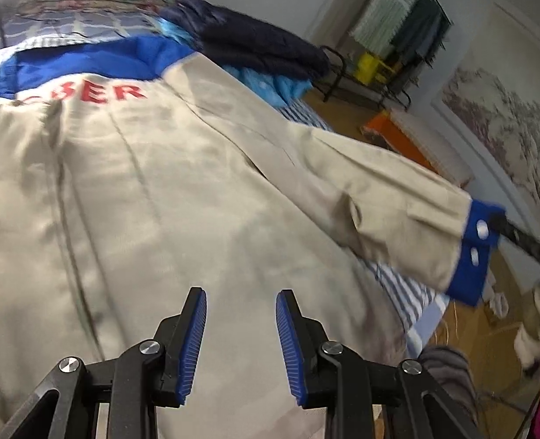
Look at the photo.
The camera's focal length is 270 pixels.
[request] Under 300 centimeters from the camera, the point at <383, 85>?
[reply] Yep
[request] I need the actual distance from the point at <176, 286> to the point at <123, 213>, not the on-screen one. Use cm.
[reply] About 8.9 centimeters
[request] Does the camera see the point at <228, 395> from a shorter distance than the point at <397, 282>?
[reply] Yep
[request] If I'm looking through this camera, how far away is the point at <176, 286> in cm?
[reply] About 21.4 centimeters
[request] depth check: the point at <123, 213> beyond the point at <401, 97>?
[reply] Nope
